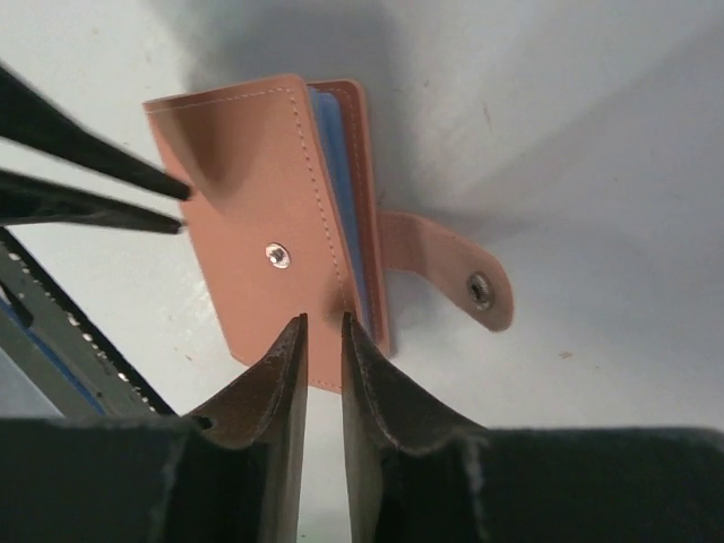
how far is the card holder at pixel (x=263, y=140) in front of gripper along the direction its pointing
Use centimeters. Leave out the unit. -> 3
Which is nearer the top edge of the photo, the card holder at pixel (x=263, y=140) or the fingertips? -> the card holder at pixel (x=263, y=140)
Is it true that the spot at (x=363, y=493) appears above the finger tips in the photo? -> no
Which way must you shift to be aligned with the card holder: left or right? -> left
